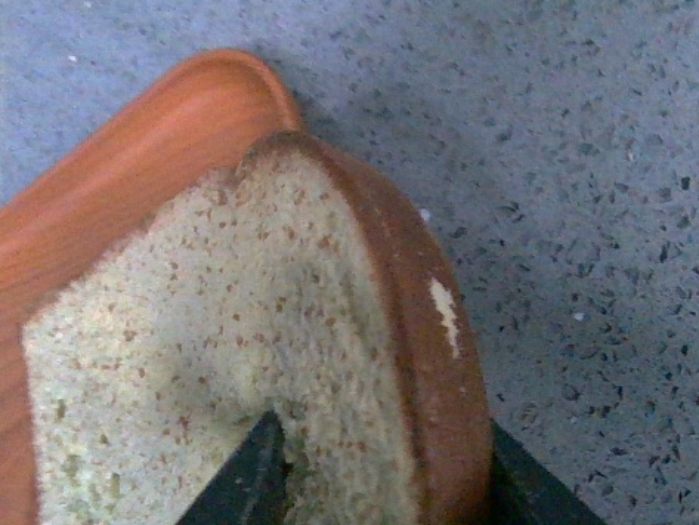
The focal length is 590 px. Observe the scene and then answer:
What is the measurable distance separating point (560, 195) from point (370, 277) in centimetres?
5.9

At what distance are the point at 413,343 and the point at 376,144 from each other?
0.263ft

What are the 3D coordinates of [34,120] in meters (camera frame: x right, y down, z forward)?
(-0.122, -0.055, 0.227)

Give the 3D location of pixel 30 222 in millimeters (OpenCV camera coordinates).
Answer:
(-113, -14, 205)

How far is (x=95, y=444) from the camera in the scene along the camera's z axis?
139 mm

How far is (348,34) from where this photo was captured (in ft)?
0.518

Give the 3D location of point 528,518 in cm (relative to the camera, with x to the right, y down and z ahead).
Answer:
(2.3, 3.3, 7.4)

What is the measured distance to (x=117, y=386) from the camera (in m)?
0.137

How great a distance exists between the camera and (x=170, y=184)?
0.177m

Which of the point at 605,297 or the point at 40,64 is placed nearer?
the point at 605,297

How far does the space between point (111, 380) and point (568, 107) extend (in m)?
0.120

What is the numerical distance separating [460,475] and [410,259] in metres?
0.030

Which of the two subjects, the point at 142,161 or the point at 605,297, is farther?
the point at 142,161

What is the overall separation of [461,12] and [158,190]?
9.9 cm

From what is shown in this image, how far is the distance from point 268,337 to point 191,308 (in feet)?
0.092

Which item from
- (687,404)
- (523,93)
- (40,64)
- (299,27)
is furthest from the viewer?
(40,64)

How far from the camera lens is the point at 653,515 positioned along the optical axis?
4.10 inches

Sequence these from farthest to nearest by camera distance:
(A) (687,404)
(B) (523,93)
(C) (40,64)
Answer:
(C) (40,64) > (B) (523,93) > (A) (687,404)

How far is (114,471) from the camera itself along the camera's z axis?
0.133 m

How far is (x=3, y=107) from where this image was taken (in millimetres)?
240

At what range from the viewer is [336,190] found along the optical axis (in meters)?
0.091

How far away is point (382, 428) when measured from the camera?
7.7 centimetres

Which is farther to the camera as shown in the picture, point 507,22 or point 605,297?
point 507,22
